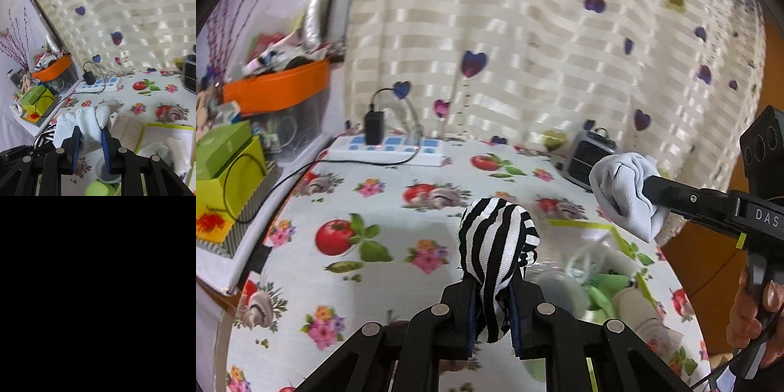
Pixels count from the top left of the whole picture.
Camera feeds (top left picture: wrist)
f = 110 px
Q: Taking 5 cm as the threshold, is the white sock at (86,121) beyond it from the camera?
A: Yep.
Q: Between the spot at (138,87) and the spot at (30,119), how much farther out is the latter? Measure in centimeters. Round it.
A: 17 cm.
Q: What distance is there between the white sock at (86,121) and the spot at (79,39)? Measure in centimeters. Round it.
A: 51 cm.
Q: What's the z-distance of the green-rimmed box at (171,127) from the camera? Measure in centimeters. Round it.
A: 24 cm.
